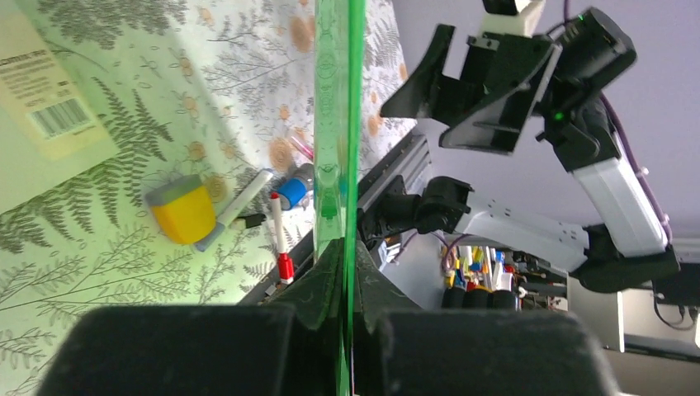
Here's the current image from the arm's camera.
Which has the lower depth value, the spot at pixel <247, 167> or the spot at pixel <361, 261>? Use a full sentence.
Out of the spot at pixel <247, 167> and the spot at pixel <361, 261>, closest to the camera is the spot at pixel <361, 261>.
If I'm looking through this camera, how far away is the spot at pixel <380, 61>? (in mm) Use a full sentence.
The distance between the lens and the spot at pixel <380, 61> is 688 mm.
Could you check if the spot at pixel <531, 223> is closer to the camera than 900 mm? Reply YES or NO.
YES.
